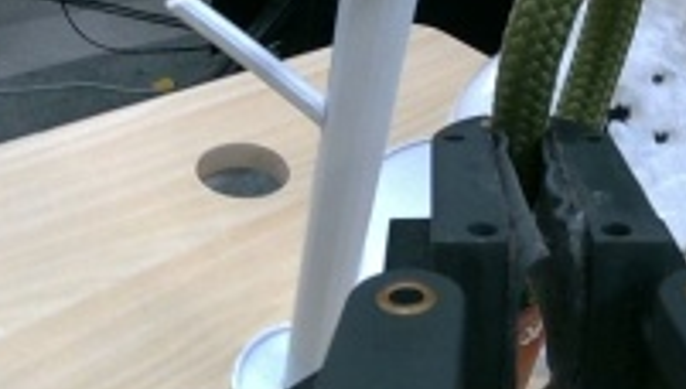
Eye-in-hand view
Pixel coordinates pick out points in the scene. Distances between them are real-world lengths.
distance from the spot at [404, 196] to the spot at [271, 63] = 8 inches.
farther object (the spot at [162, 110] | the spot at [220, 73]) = The spot at [220, 73].
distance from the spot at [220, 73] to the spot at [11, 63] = 19 inches.
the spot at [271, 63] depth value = 8 inches.
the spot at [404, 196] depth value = 16 inches.
